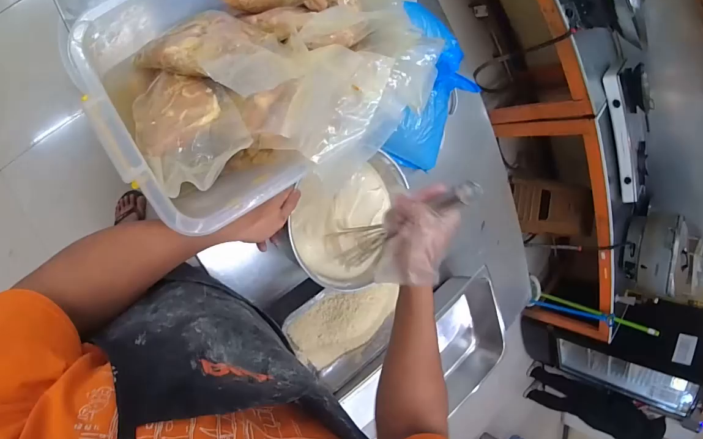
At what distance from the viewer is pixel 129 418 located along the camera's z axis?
170 mm

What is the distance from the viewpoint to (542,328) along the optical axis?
2.356 m

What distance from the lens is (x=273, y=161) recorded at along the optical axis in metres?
0.474

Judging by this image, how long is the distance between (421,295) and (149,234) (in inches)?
12.94

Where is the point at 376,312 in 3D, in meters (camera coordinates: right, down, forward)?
(0.053, 0.184, 0.741)

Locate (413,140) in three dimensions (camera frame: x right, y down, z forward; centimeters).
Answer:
(11.9, -14.5, 68.9)

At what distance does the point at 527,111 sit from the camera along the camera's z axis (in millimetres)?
1623

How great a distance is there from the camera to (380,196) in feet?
2.180

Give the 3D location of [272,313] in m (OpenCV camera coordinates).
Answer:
(-0.135, 0.166, 0.637)

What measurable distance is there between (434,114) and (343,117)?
327 millimetres

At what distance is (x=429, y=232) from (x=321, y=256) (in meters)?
0.226

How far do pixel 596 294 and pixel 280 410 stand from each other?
7.422 feet

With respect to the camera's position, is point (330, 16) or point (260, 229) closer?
point (330, 16)

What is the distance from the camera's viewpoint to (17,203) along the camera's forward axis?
1.011 m

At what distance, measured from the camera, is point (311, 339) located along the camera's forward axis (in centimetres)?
69.3

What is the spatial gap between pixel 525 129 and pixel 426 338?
170.8 centimetres

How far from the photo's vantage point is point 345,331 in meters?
0.714

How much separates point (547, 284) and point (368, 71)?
2.772m

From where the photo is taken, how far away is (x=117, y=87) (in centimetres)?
47.3

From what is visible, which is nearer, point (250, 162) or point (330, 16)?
point (330, 16)
